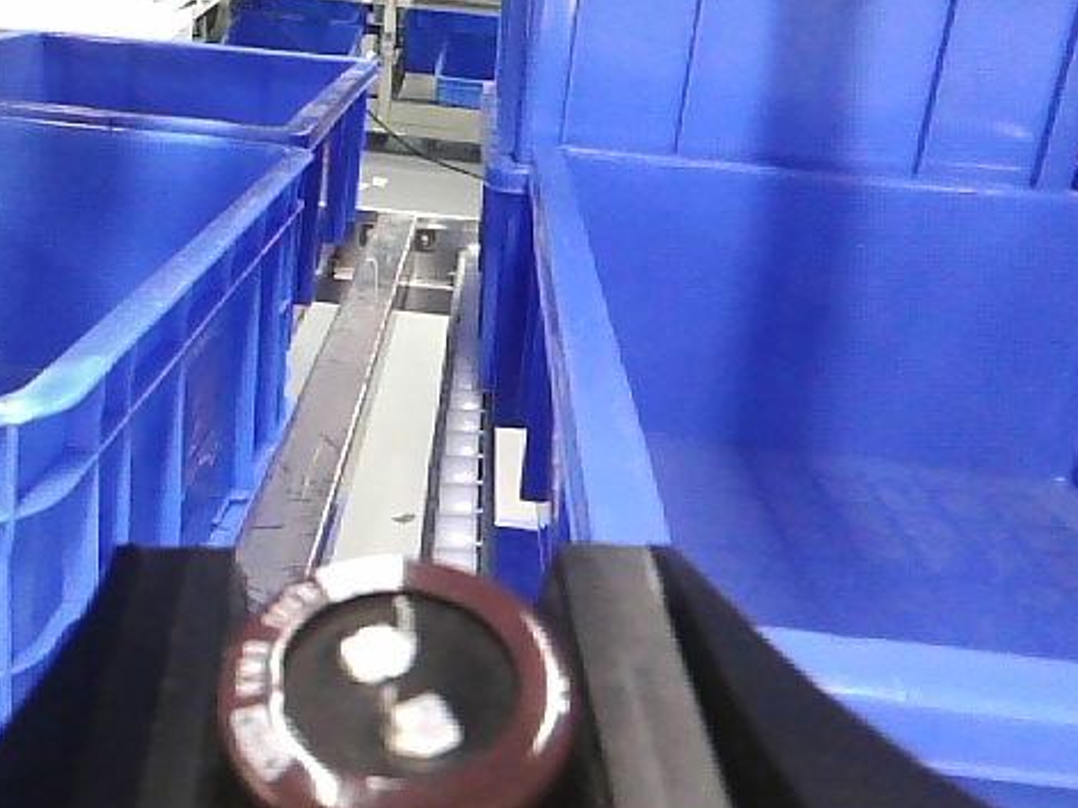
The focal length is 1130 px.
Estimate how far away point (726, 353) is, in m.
0.632
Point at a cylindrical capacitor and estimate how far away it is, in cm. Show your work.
Position in the image: (399, 724)
Edges: (223, 731), (571, 731)
Size in the image = 571 − 223 = 348 px
Physical size ≈ 2.6 cm
Distance = focal length × physical size / size in the image = 1130 × 2.6 / 348 = 8.4 cm
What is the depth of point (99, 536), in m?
0.333
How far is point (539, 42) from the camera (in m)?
0.622
